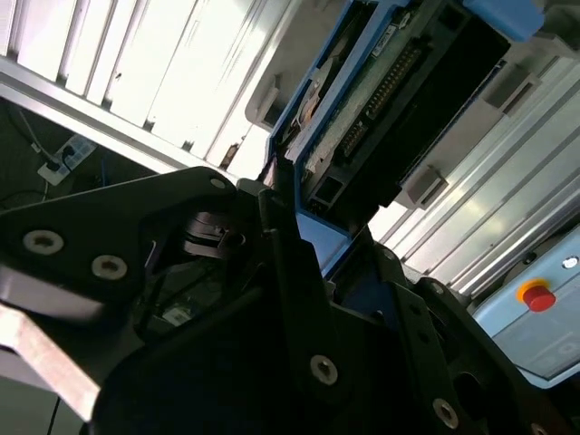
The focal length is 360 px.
**Question:** Give me the depth of the red button seen at (536, 294). Give it in mm. No need to be exact.
**Answer:** Around 391 millimetres

**Question:** Can you tell how far the spot at pixel (236, 111) is from the camera in mm? No need to be exact.
**Answer:** Around 333 millimetres

**Question:** At what distance from the camera does the spot at pixel (179, 89) appear in mm? No need to be exact.
**Answer:** Around 322 millimetres

**Question:** how far is the red button seen at (536, 294) from the spot at pixel (223, 91) in real life
Give it in mm. No need to be exact.
**Answer:** Around 393 millimetres

**Question:** Is the spot at pixel (575, 109) less than 200 millimetres out from the lens? (yes/no)
**Answer:** No

**Question:** Can you tell if the spot at pixel (406, 242) is closer to the camera than the spot at pixel (270, 93)? (yes/no)
**Answer:** No

**Question:** Which one is more distant from the lens: the spot at pixel (573, 290) or the spot at pixel (223, 91)?
**Answer:** The spot at pixel (573, 290)

